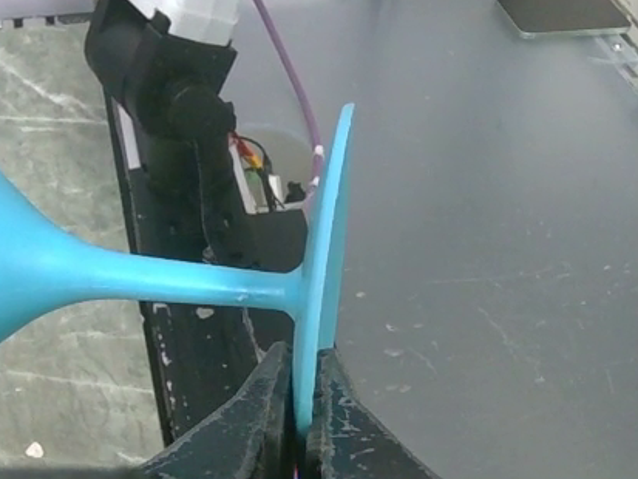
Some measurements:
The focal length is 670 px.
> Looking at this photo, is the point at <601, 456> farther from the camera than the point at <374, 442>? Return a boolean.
True
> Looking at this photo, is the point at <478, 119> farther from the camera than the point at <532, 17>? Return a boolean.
False
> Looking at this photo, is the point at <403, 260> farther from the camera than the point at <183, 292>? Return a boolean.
True
